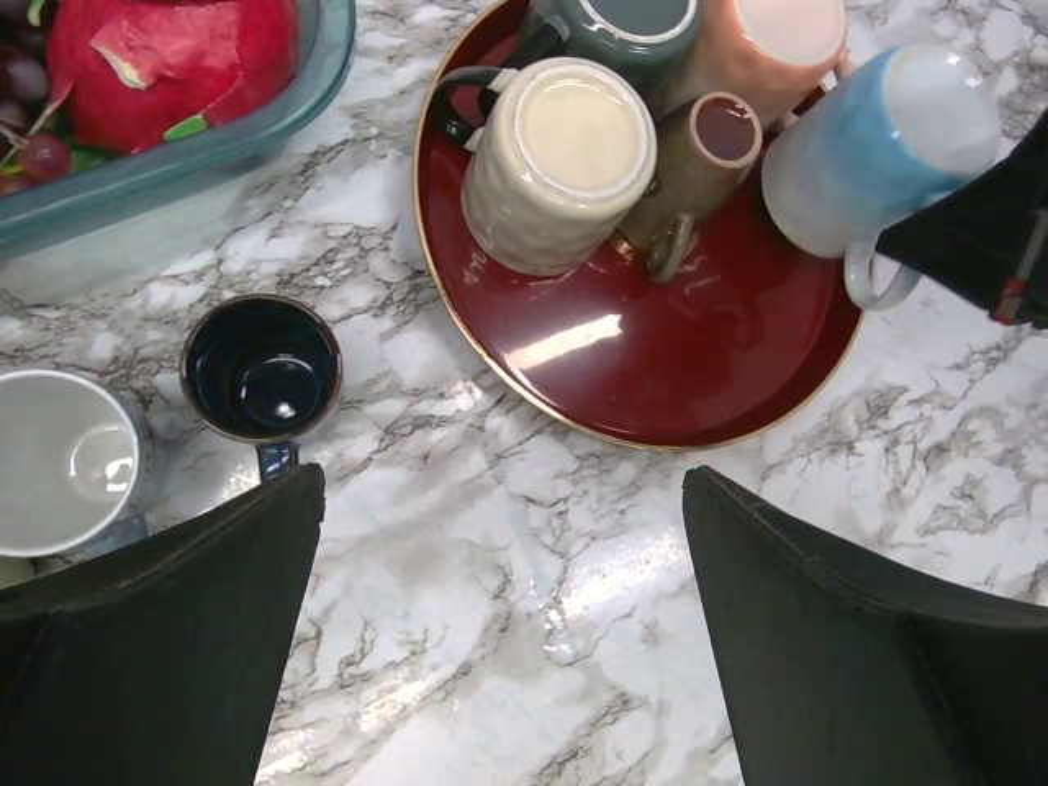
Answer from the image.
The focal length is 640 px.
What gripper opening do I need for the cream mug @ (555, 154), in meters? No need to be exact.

0.10 meters

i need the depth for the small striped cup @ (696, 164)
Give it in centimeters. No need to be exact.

32 centimeters

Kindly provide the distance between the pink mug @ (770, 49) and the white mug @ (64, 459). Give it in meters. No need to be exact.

0.41 meters

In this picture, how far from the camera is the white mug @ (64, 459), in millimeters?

310 millimeters

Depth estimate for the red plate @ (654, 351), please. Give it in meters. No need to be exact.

0.39 meters

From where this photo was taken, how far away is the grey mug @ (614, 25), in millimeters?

313 millimeters

